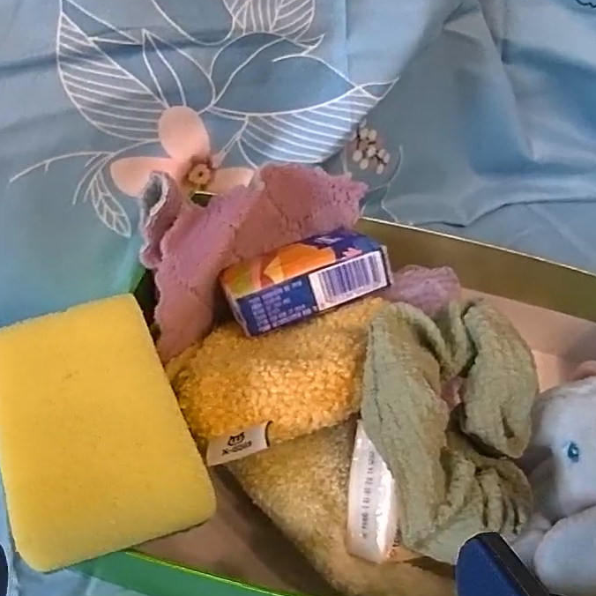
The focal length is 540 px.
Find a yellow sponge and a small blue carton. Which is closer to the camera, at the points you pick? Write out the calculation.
Yellow sponge: pixel (88, 428), depth ≈ 16.8 cm
Small blue carton: pixel (305, 283), depth ≈ 23.4 cm
Compare the depths: 16.8 < 23.4
Closer to the camera: yellow sponge
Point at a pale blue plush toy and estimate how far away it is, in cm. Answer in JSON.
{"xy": [592, 445], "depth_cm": 17.3}
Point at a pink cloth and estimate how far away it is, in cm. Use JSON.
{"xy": [239, 216], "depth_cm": 23.4}
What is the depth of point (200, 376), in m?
0.210
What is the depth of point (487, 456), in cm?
18.5
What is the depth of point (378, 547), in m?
0.182
